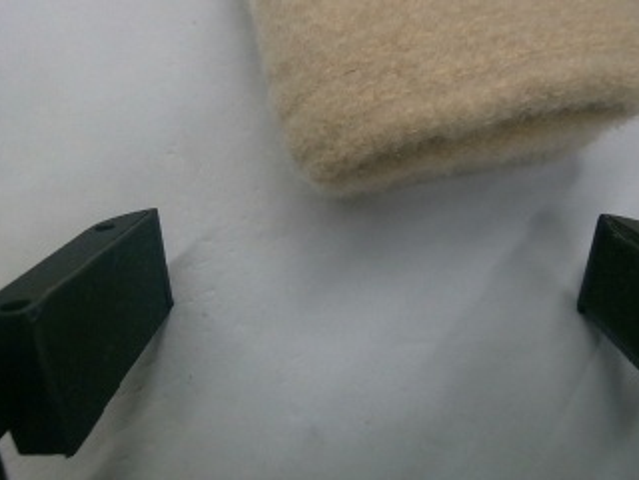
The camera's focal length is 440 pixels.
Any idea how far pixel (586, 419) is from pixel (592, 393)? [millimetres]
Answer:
Close to 6 mm.
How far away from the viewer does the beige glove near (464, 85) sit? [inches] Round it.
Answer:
Somewhere near 3 in.
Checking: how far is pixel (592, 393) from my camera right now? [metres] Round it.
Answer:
Roughly 0.09 m.
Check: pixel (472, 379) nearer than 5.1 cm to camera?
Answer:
No.
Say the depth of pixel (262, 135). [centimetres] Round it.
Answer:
The camera is 12 cm from pixel (262, 135).
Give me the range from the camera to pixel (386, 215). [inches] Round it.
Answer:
Close to 4 in.
